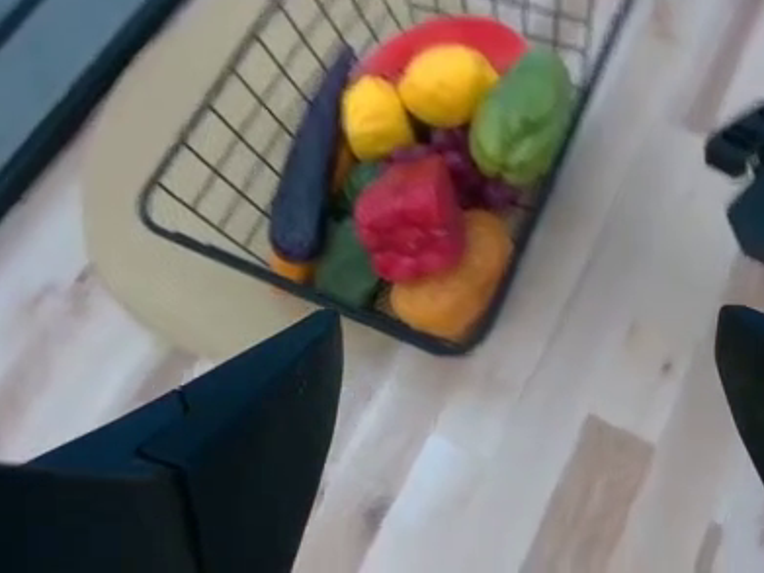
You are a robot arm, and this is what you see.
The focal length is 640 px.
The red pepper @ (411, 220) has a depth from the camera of 14.3 in.
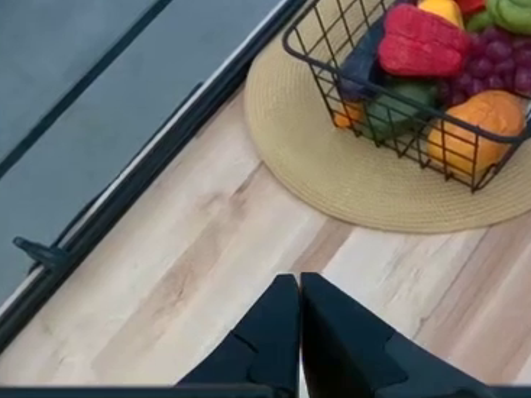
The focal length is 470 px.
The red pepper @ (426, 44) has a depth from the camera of 16.0 in.
